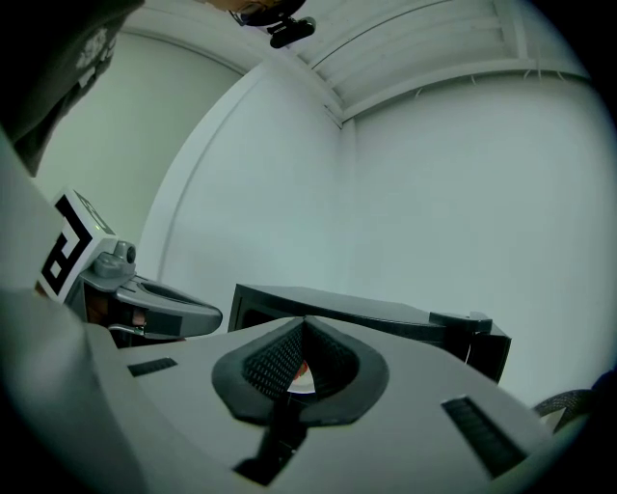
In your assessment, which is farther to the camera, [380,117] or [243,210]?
[380,117]

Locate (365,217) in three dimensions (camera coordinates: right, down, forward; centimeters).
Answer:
(39.5, -19.5, 94.8)

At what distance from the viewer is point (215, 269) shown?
1.803 ft

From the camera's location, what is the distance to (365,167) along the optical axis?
3.410ft

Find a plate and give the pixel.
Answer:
[301, 377]

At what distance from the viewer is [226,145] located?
585mm

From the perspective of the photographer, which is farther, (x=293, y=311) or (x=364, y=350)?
(x=293, y=311)

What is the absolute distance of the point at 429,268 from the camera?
0.619m

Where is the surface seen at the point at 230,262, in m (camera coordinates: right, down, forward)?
(-0.339, 0.074, 0.594)

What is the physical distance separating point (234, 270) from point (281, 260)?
24.6cm

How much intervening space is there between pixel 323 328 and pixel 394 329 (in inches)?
5.08

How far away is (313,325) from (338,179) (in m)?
1.250

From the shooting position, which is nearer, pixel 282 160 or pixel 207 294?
pixel 207 294

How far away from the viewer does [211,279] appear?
0.535 m

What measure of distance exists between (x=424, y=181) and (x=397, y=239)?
0.410 m

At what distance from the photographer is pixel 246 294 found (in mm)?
238

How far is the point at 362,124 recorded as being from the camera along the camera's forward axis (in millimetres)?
1164

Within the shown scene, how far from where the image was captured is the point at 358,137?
117.2cm
